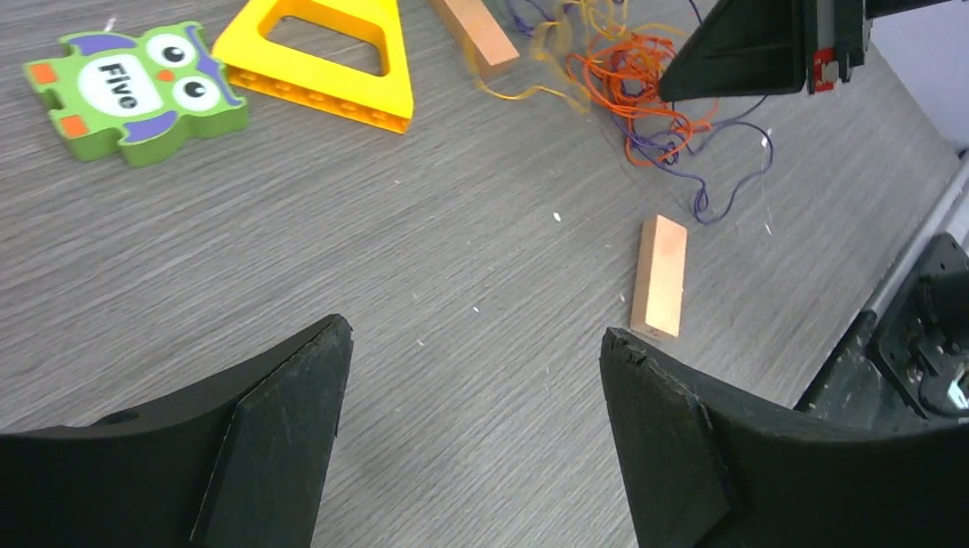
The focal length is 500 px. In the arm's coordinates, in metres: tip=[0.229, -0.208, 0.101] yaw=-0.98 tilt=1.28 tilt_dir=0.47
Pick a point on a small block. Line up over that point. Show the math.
Small block: at (657, 293)
Where the gripper would land: (403, 383)
Error right in the picture ≈ 0.144 m
Error up in the picture ≈ 0.058 m
Picture right, in the arm's axes = (cos(yaw), sin(yaw)) = (cos(-0.98), sin(-0.98)) = (0.557, -0.830)
Picture up, in the arm's axes = (-sin(yaw), cos(yaw)) = (0.830, 0.557)
Move = error right * picture right + error up * picture up = 0.144 * (0.557, -0.830) + 0.058 * (0.830, 0.557) = (0.128, -0.087) m
Target = tip + move = (0.229, -0.208) + (0.128, -0.087) = (0.357, -0.295) m
Length of the move = sqrt(0.128^2 + (-0.087)^2) = 0.155 m
Lined up before moving (within 0.02 m)? 0.155 >= 0.02, so no
